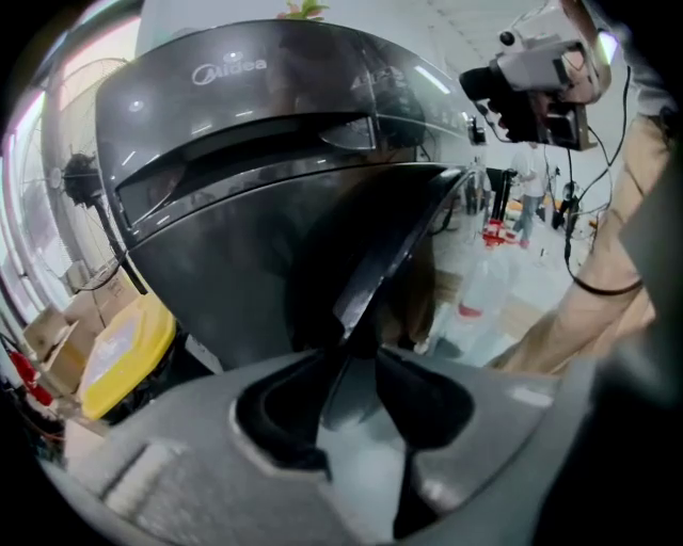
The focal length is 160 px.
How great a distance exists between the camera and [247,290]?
0.116m

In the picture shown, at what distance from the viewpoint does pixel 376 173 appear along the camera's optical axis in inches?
4.92

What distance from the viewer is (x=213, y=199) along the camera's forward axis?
0.078 m

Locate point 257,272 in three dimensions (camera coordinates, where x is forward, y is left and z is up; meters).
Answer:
(0.114, 0.068, -0.001)

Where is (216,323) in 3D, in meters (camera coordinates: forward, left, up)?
(0.112, 0.112, -0.046)

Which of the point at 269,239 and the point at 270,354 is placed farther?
the point at 270,354

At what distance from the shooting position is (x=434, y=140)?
14.0cm

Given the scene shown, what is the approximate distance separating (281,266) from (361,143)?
11.6 cm

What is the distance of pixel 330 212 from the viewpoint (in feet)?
0.400

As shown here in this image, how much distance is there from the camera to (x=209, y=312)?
0.106 meters

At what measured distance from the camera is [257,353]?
15.0cm

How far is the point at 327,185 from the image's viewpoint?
11.0 centimetres

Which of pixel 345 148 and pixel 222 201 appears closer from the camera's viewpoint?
pixel 222 201

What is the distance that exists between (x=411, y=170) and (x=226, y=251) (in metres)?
0.179

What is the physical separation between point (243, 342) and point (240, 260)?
0.088 meters

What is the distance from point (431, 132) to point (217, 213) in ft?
0.715

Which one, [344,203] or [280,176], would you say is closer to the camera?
[280,176]

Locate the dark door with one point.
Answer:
(390, 251)
